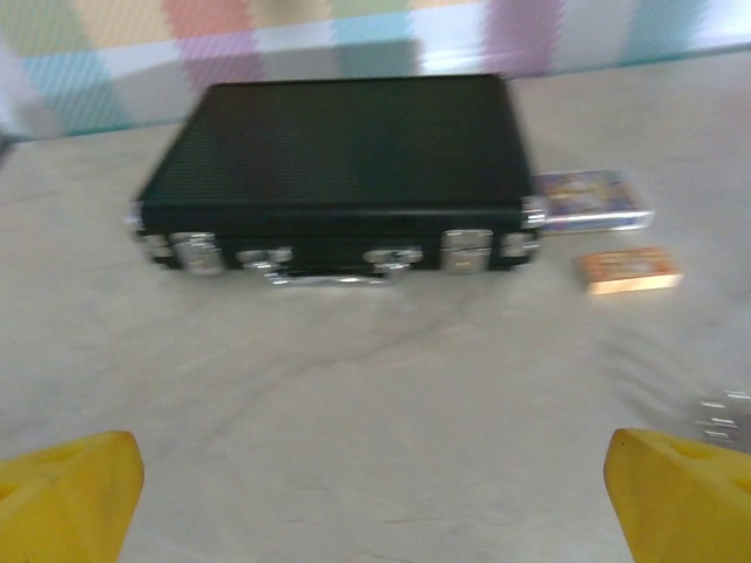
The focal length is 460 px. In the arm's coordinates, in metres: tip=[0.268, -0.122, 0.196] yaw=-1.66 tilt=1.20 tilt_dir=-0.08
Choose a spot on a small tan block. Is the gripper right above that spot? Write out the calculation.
Small tan block: pixel (628, 270)
Going straight down, the gripper lands: below the image
Offset right in the image ~ 0.183 m
Offset up in the image ~ 0.192 m
Image right, in the arm's axes = (cos(yaw), sin(yaw)) = (cos(-1.66), sin(-1.66)) = (-0.089, -0.996)
Image up, in the arm's axes = (-sin(yaw), cos(yaw)) = (0.996, -0.089)
Move = offset right * image right + offset up * image up = 0.183 * (-0.089, -0.996) + 0.192 * (0.996, -0.089) = (0.175, -0.199) m
Goal = tip + move = (0.268, -0.122) + (0.175, -0.199) = (0.443, -0.321) m
Distance to move = sqrt(0.175**2 + (-0.199)**2) = 0.265 m
Lined up (within 0.02 m)? 0.265 >= 0.02, so no
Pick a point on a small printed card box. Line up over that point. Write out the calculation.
Small printed card box: pixel (587, 194)
Going straight down, the gripper lands: below the image
Offset right in the image ~ 0.176 m
Offset up in the image ~ 0.272 m
Image right, in the arm's axes = (cos(yaw), sin(yaw)) = (cos(-1.66), sin(-1.66)) = (-0.089, -0.996)
Image up, in the arm's axes = (-sin(yaw), cos(yaw)) = (0.996, -0.089)
Move = offset right * image right + offset up * image up = 0.176 * (-0.089, -0.996) + 0.272 * (0.996, -0.089) = (0.255, -0.200) m
Goal = tip + move = (0.268, -0.122) + (0.255, -0.200) = (0.523, -0.322) m
Distance to move = sqrt(0.255**2 + (-0.200)**2) = 0.324 m
Lined up before moving (within 0.02 m)? 0.324 >= 0.02, so no
